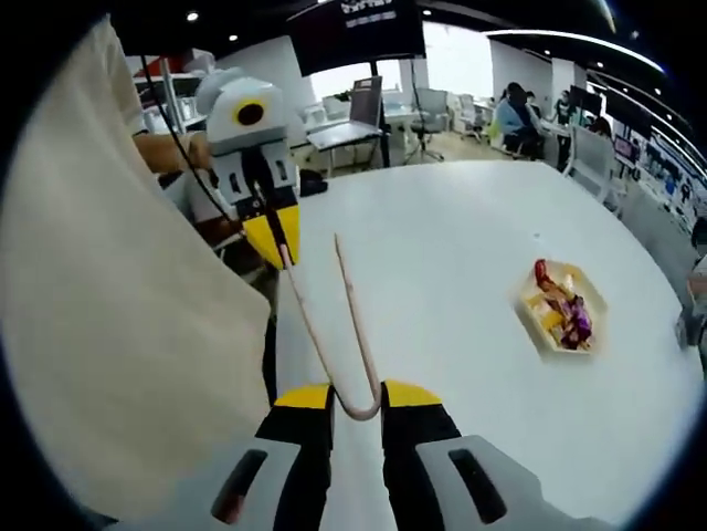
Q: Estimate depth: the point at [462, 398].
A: Depth: 24.9 centimetres.
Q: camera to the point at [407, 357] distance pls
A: I'd estimate 30.5 centimetres.
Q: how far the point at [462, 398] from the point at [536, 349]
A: About 14.7 centimetres.
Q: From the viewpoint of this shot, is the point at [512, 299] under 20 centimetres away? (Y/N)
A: N
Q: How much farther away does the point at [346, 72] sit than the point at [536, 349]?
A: By about 284.3 centimetres.
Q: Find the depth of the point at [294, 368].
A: Its depth is about 31.4 centimetres.
